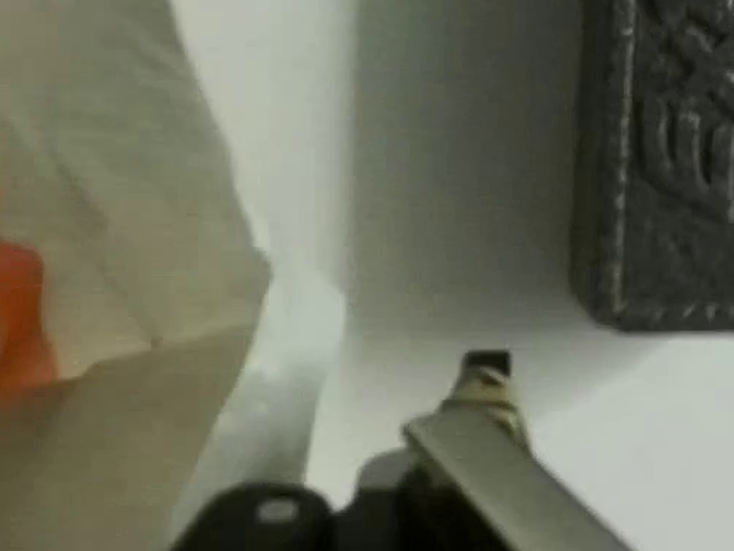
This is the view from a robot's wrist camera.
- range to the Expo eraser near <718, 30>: 8.7 in
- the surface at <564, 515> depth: 4.1 in
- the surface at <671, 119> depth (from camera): 8.9 in
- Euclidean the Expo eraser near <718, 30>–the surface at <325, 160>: 3.7 in
